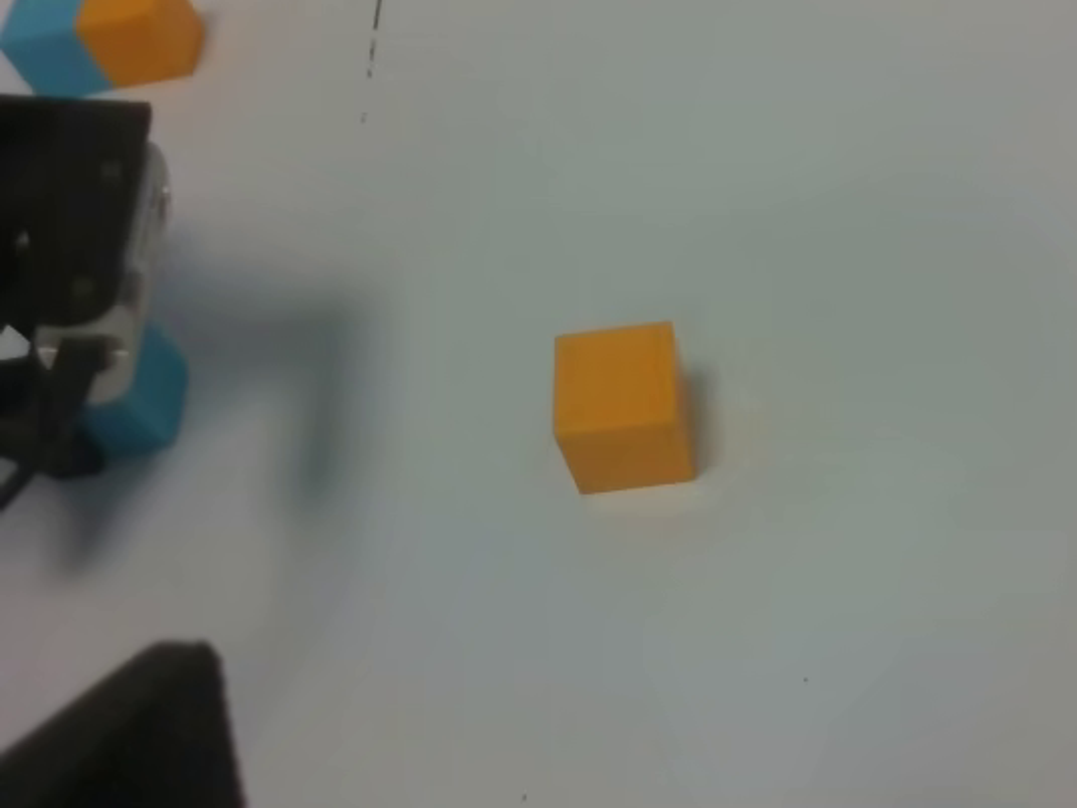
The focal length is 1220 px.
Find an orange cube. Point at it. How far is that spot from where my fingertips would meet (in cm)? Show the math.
Where the fingertips would meet: pixel (672, 676), depth ≈ 12.0 cm
Orange cube: pixel (625, 407), depth ≈ 33.2 cm
Forward = object depth - fingertip depth = 33.2 - 12.0 = 21.2 cm
Right of the fingertips ≈ -0.8 cm
Down from the fingertips ≈ -2.0 cm
Total distance = √(forward² + right² + down²) = √(21.2² + (-0.8)² + (-2.0)²) = 21.3 cm
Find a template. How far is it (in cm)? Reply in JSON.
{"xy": [101, 25], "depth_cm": 48.3}
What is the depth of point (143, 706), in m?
0.10
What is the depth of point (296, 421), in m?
0.39
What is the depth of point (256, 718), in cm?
32.7
